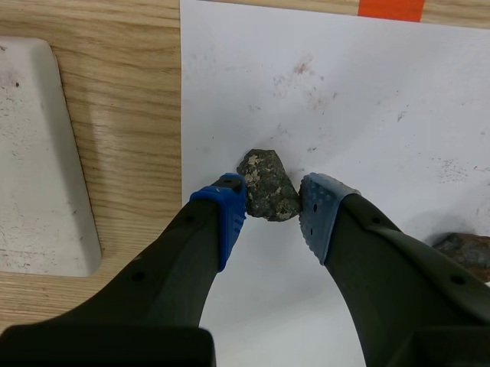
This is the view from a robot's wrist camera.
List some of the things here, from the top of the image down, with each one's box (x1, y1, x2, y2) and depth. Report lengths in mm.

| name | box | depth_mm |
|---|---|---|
| white paper sheet | [181, 0, 490, 366] | 109 |
| dark brown rock | [433, 233, 490, 282] | 116 |

